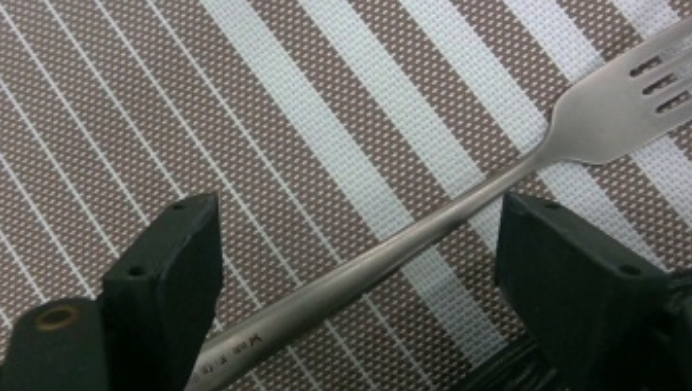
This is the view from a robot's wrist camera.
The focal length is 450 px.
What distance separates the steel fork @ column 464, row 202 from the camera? The depth is 4.8 in.
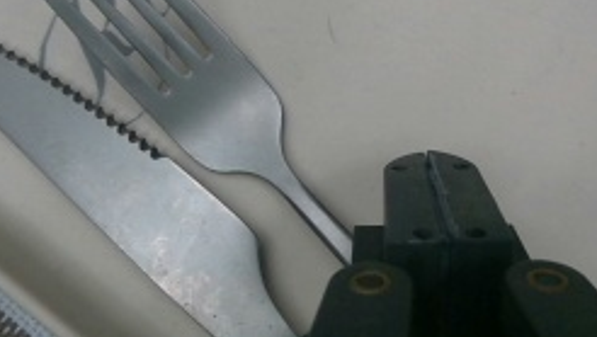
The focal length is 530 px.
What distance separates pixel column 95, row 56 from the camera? The depth is 5.0 in.
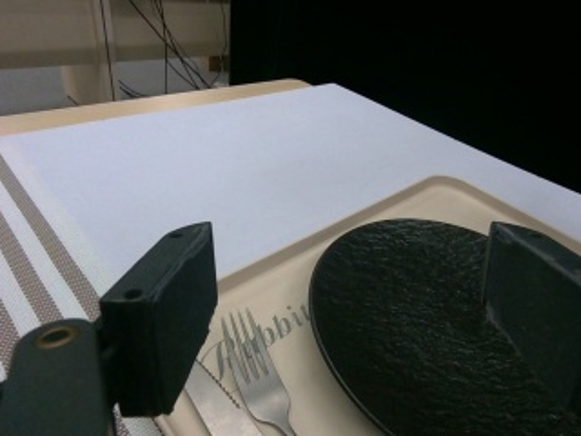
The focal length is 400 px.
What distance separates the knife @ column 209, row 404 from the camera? The depth is 8.3 in.
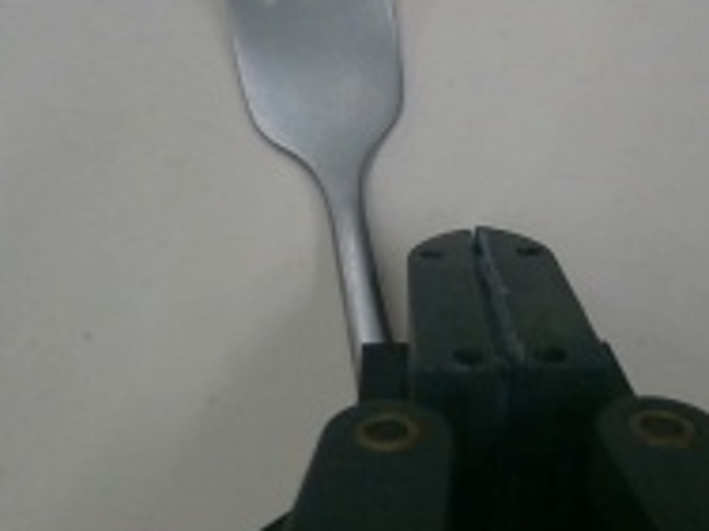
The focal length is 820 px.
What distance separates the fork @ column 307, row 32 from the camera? The depth is 4.8 in.
